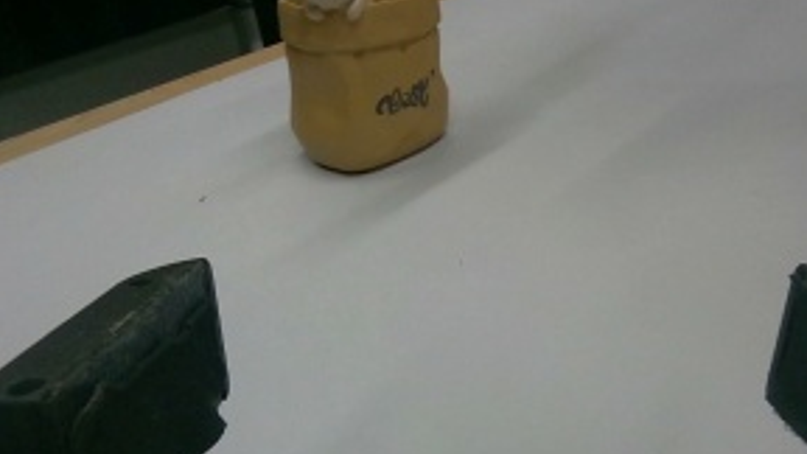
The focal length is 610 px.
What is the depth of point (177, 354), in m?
0.082
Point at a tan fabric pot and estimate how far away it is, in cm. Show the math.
Location: (368, 110)
Endpoints: (293, 83), (437, 66)
Span in pixels = sqrt((437 - 293)^2 + (83 - 66)^2) = 145 px
Actual span ≈ 7.2 cm
Depth = focal length * actual span / span in pixels = 610 * 7.2 / 145 = 30.3 cm
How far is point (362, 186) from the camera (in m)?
0.306
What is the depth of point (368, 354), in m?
0.213
